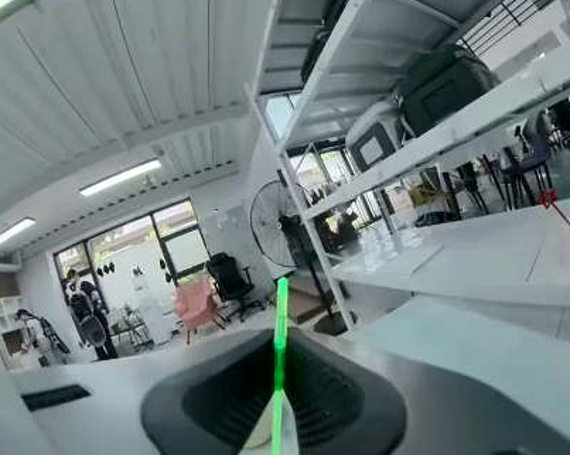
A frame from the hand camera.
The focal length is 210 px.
Prompt: Along the viewing direction, how far away is the spot at pixel (405, 315) (m)?
Response: 0.46 metres

Prompt: Between the spot at pixel (389, 173) and the spot at pixel (292, 120), which is further from where the shot was taken?
Response: the spot at pixel (292, 120)

Prompt: quick q: the spot at pixel (318, 301) farther from cam than the spot at pixel (252, 161)? Return a boolean.
Response: false

Prompt: What distance is the spot at pixel (340, 215) from the camera at (m)?
Response: 4.71 metres

Prompt: Let me know the depth of the spot at pixel (328, 149). Measure in m.
Response: 5.29 metres

Prompt: How far is the spot at pixel (328, 149) to the spot at pixel (389, 173) (m)?
Response: 5.13 metres

Prompt: If you stretched a string from the spot at pixel (405, 315) straight to the spot at pixel (252, 161), how long would it be (m)?
Response: 4.57 metres

